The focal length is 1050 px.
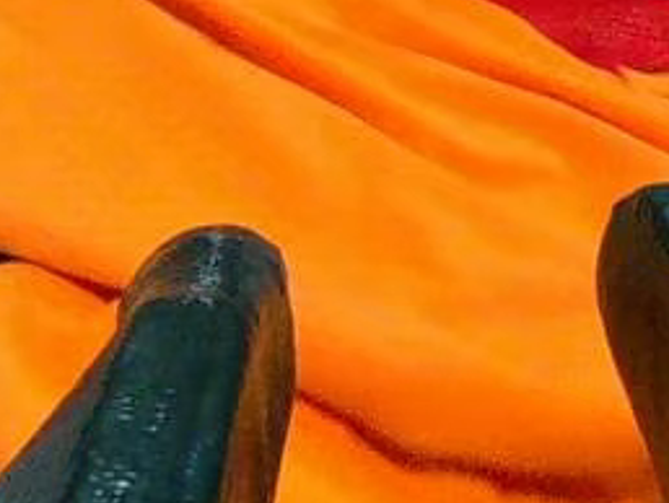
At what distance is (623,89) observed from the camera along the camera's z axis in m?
0.353

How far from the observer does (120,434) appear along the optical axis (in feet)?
0.219

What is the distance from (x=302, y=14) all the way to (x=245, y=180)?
0.125 m

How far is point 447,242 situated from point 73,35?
143 millimetres

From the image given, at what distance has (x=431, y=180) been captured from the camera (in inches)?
11.18

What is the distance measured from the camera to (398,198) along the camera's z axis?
0.887 ft

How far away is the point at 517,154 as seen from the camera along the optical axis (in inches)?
11.89

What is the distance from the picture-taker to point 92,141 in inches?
10.87

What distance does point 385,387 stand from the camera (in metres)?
0.197

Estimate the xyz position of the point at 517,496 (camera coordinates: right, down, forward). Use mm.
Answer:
(33, 44, 191)

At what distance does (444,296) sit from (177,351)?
16.4 centimetres

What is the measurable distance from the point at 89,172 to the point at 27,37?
0.081 metres

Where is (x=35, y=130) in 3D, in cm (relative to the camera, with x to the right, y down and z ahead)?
(-7.8, -3.2, 27.5)

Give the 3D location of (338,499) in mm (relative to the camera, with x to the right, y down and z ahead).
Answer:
(1, 41, 179)

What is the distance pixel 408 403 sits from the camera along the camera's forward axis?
0.196 m

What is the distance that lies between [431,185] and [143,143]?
0.077 meters

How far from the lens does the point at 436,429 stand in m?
0.193
